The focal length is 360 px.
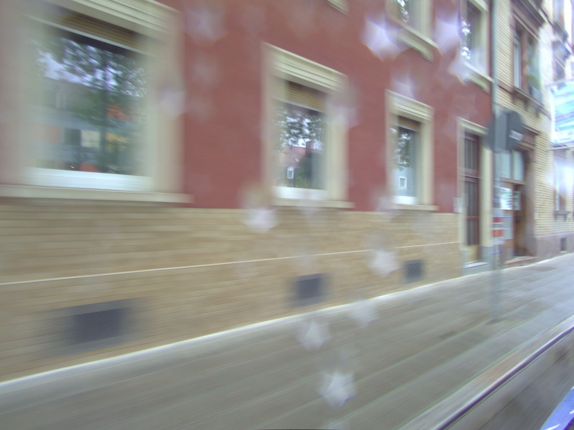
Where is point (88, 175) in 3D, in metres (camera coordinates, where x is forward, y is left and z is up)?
(3.57, 1.96, 0.38)

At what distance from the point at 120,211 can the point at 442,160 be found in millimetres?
6311

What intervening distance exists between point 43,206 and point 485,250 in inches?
364

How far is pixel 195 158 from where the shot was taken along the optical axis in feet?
13.3

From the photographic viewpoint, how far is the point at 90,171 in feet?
11.9

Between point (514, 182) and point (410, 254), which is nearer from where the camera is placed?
point (410, 254)

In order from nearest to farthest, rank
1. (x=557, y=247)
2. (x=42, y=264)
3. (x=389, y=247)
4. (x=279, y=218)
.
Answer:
(x=42, y=264) → (x=279, y=218) → (x=389, y=247) → (x=557, y=247)

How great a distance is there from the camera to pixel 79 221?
335 centimetres

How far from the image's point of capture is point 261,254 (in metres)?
4.60

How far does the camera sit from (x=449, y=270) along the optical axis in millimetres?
7470

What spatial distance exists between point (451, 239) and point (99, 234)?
268 inches

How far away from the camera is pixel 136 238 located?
3665 mm

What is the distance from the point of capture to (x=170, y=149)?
3877 mm

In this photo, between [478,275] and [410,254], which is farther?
[478,275]

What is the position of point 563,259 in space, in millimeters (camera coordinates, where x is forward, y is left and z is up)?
(11296, -8983, -1412)

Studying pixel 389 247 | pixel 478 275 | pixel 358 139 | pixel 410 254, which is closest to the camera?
pixel 358 139

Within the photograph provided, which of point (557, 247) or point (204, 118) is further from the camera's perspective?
point (557, 247)

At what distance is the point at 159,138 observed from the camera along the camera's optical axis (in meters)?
3.79

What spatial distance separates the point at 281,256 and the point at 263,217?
0.57 metres

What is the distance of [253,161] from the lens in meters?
4.52

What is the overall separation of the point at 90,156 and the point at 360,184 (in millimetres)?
3856

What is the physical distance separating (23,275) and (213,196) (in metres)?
1.89

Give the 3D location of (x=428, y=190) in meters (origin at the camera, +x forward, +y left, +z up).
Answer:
(7.08, -2.85, 0.47)
